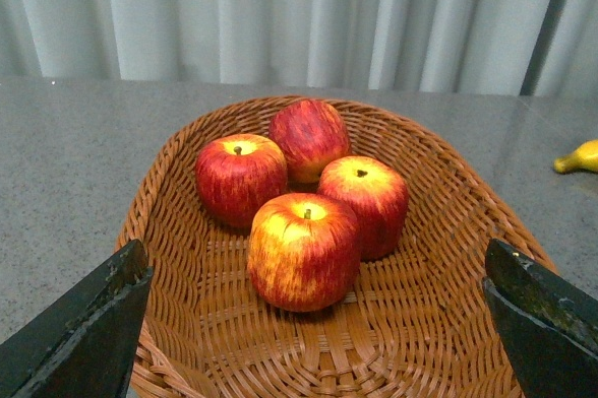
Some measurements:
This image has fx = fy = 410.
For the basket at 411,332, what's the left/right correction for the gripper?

Right 7.5 centimeters.

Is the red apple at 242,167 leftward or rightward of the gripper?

Left.

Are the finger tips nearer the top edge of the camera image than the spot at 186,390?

Yes.

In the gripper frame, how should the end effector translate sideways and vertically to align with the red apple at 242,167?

Left 3.0 centimeters and down 8.1 centimeters.

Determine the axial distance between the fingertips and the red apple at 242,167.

17.3 centimeters.

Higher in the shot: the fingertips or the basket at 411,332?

The fingertips.

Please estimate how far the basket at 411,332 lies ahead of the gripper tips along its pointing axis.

8.1 centimeters.

